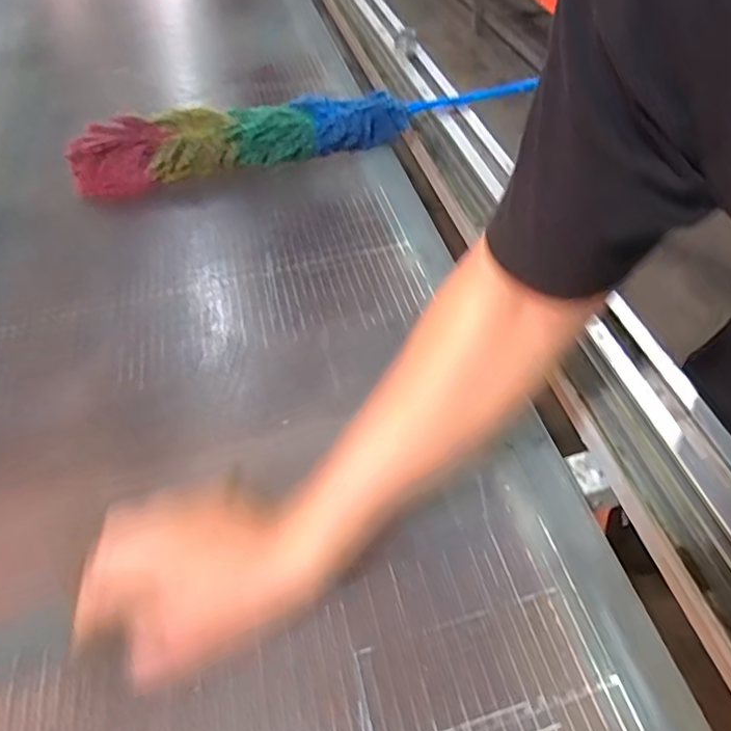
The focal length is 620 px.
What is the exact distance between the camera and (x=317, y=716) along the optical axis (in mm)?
390

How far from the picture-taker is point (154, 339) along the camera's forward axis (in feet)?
2.13

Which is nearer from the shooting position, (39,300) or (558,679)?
(558,679)

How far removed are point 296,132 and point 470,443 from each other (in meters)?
0.60

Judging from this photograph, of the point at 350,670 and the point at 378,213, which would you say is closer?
the point at 350,670

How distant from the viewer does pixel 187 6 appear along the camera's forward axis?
142.9 centimetres

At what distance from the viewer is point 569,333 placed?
1.282 feet

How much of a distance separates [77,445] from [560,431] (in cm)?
41.8

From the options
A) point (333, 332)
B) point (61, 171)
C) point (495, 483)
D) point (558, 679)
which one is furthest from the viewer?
point (61, 171)

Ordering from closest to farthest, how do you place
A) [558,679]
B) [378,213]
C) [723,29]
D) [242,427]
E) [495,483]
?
[723,29] → [558,679] → [495,483] → [242,427] → [378,213]

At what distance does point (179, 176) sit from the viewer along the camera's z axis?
33.37 inches

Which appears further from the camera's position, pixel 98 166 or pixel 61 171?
pixel 61 171

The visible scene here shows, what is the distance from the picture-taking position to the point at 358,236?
74.8 cm

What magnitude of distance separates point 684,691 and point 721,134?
13.10 inches

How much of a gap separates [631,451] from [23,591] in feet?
1.56

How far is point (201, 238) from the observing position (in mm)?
769

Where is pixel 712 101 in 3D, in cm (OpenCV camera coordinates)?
(13.4, -10.2, 22.6)

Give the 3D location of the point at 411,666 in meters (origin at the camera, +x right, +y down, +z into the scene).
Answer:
(0.031, 0.197, 0.400)

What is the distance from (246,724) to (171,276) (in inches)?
18.83

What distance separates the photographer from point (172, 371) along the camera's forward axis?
0.62 metres

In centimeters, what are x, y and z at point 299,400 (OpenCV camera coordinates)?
(-5.9, 3.2, 57.7)

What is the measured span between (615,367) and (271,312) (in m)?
0.35

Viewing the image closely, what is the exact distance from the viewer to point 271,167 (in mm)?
859
